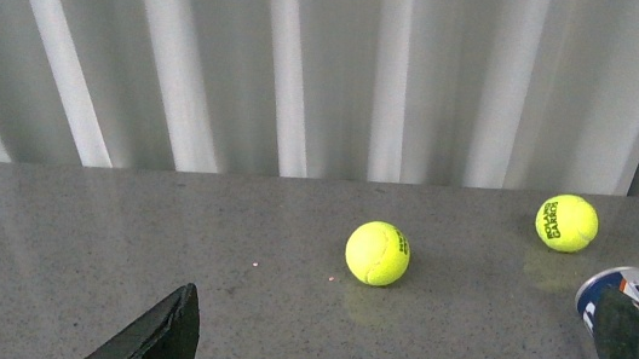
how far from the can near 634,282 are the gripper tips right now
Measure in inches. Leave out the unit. 14.8
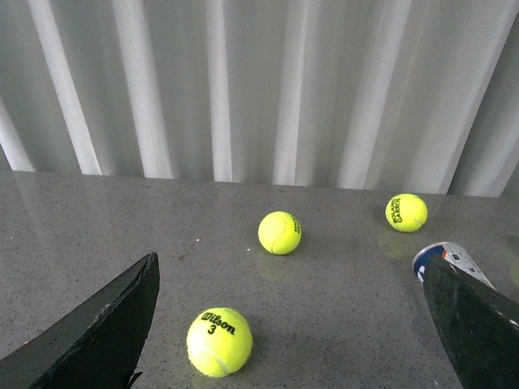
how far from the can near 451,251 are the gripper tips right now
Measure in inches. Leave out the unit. 15.0
